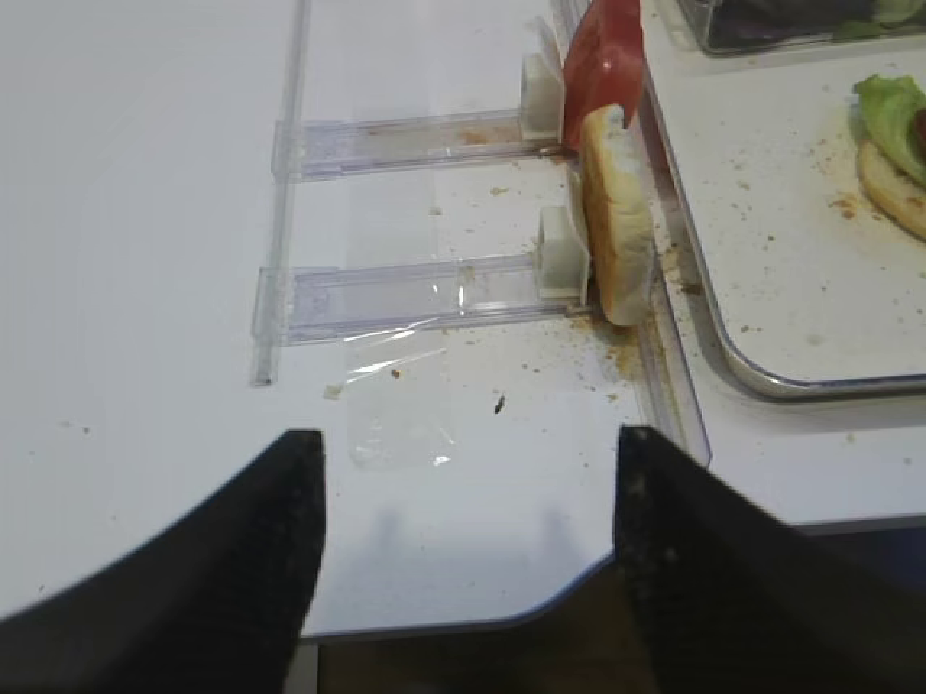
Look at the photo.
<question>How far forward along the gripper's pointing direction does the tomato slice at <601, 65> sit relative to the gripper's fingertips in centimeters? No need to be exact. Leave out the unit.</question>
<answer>24</answer>
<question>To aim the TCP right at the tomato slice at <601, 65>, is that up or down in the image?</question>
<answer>up</answer>
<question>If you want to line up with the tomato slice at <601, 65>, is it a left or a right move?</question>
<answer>right</answer>
